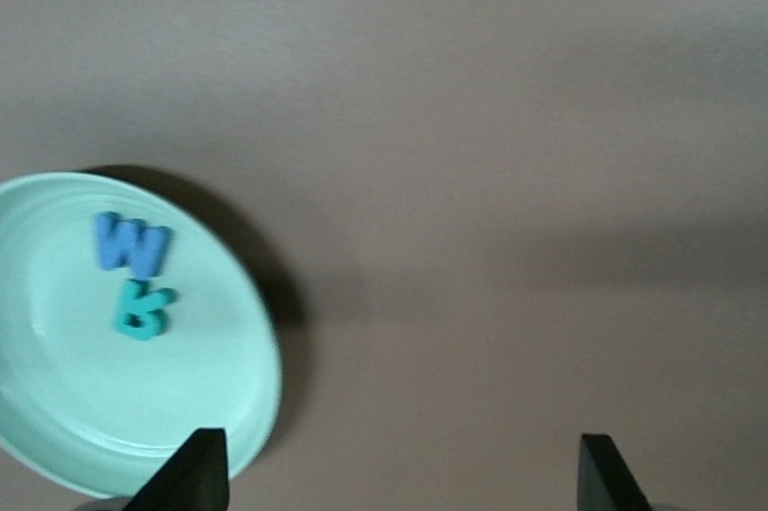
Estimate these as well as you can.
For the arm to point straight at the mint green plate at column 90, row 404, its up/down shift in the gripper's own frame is 5.5cm down.
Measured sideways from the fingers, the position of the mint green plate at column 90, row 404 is 20.3cm to the left.
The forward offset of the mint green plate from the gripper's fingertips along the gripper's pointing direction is 18.9cm.
